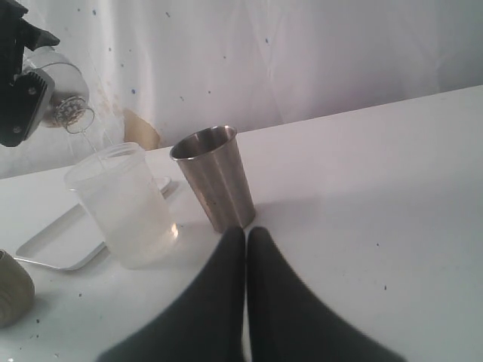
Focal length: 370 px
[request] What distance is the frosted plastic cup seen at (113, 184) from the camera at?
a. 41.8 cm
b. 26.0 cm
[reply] a
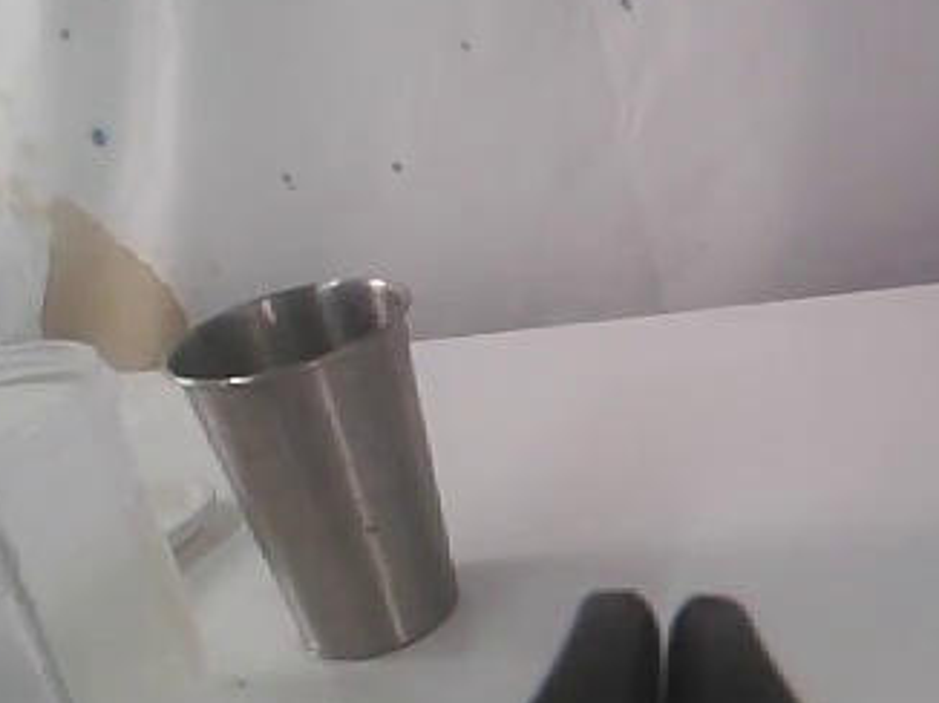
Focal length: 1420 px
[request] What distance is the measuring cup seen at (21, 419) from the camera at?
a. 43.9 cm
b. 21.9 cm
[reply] a
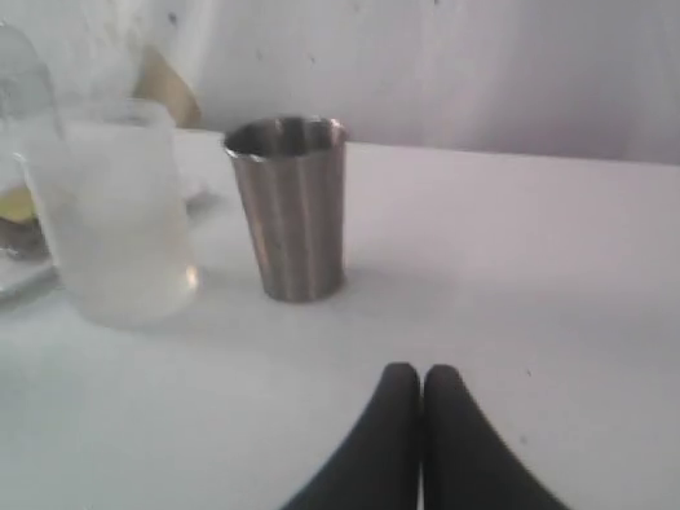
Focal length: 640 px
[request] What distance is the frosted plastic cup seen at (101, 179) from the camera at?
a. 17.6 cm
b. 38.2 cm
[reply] b
